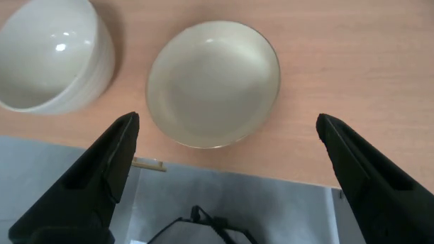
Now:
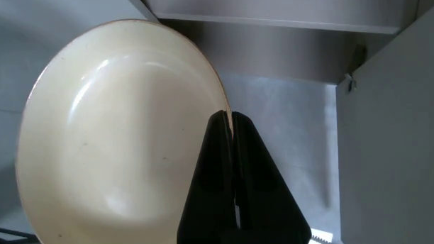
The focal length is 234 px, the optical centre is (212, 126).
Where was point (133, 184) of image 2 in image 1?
out of view
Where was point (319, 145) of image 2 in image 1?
[326, 225]
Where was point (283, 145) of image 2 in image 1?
[296, 224]
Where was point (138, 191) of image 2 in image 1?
out of view
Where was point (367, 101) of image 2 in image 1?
[353, 217]
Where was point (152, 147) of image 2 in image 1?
out of view
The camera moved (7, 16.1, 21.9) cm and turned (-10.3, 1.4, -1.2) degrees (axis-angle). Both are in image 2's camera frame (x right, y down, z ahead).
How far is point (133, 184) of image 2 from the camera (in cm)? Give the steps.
Same point in image 1: out of view, so can't triangulate
Depth by eye ≈ 15.7 cm
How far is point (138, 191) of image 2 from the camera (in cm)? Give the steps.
Same point in image 1: out of view, so can't triangulate
Depth by eye ≈ 15.6 cm
